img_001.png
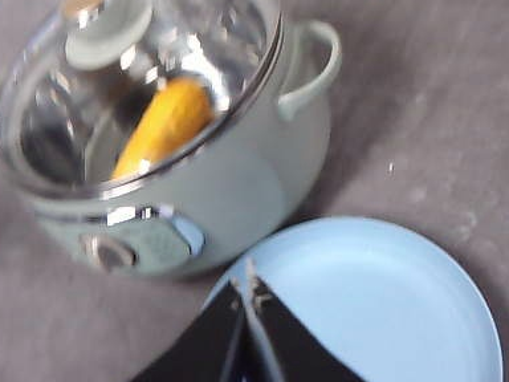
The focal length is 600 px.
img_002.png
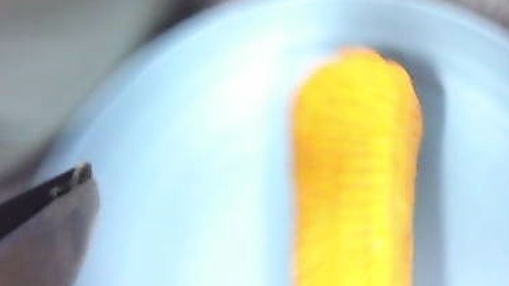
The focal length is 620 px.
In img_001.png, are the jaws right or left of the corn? right
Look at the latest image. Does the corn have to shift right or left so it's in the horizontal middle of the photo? left
